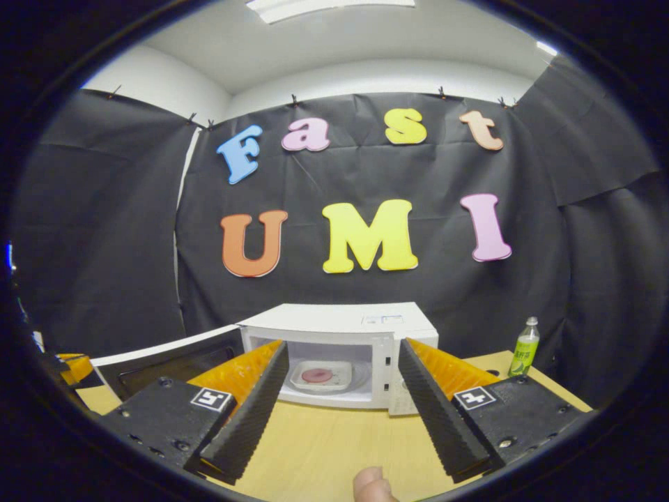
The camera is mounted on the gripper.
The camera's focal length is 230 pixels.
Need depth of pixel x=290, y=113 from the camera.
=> 87.3 cm
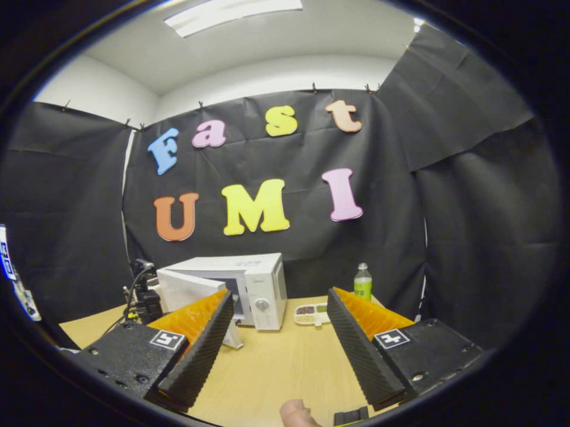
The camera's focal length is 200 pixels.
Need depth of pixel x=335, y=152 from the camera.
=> 92.8 cm
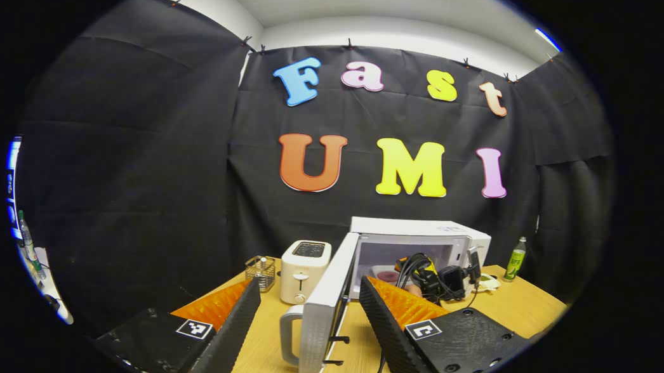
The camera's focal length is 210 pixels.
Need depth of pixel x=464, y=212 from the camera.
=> 79.5 cm
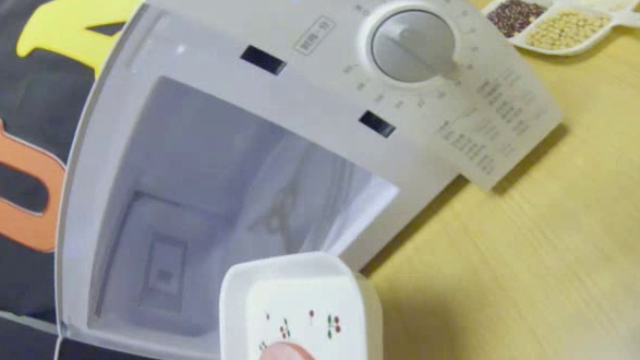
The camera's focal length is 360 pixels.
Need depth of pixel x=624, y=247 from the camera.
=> 13.1 cm
